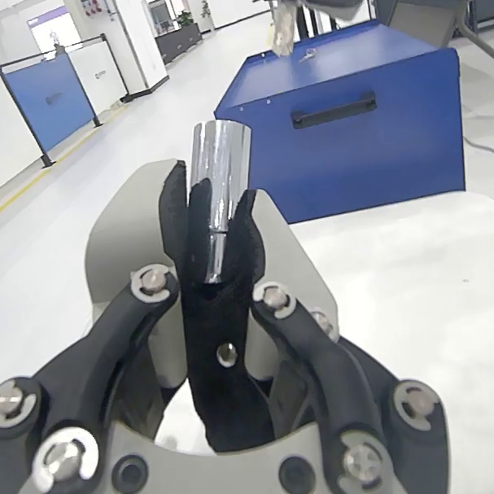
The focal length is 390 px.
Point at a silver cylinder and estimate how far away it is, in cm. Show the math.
Pixel: (220, 154)
Edge pixels: (213, 283), (222, 120)
Size in pixels = √((222 - 213)² + (283 - 120)²) = 163 px
True size ≈ 5.1 cm
Depth = focal length × true size / size in pixels = 390 × 5.1 / 163 = 12.2 cm
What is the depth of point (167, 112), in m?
4.849
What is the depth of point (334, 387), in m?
0.070
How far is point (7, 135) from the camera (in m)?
4.027
